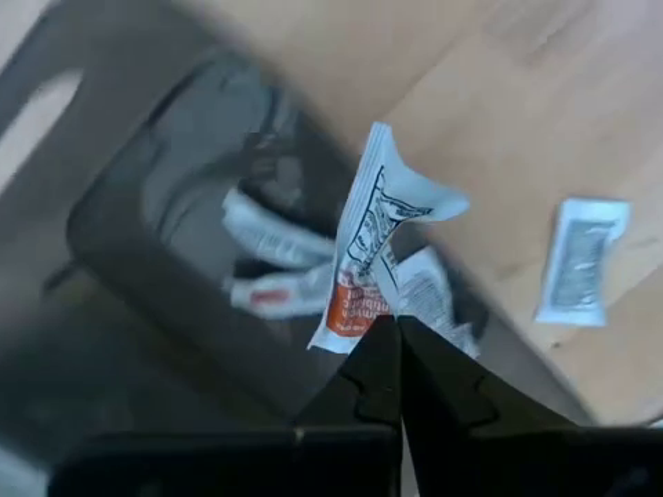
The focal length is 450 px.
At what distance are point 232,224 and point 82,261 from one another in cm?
7.1

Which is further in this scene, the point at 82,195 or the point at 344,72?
the point at 82,195

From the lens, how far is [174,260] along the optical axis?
200 millimetres

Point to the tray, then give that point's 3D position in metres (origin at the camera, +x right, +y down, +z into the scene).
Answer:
(169, 220), at (-0.069, -0.012, 0.193)

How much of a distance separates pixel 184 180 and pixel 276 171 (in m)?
0.038

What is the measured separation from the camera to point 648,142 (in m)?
0.176

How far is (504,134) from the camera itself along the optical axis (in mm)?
176

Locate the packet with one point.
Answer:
(381, 307)

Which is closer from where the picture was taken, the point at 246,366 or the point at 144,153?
the point at 144,153

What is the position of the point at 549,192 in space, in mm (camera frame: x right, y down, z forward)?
(92, -24, 185)

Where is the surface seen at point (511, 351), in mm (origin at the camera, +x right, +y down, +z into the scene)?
(90, 51, 217)

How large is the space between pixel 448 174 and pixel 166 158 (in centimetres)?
11.5

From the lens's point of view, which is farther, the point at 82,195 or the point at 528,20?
the point at 82,195

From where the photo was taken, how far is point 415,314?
19.3 centimetres

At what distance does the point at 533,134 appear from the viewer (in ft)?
0.576

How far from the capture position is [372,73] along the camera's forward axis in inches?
6.64

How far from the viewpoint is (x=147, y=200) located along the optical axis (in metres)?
0.190

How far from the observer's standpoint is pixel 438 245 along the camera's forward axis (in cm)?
19.5

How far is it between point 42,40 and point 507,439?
0.198 metres
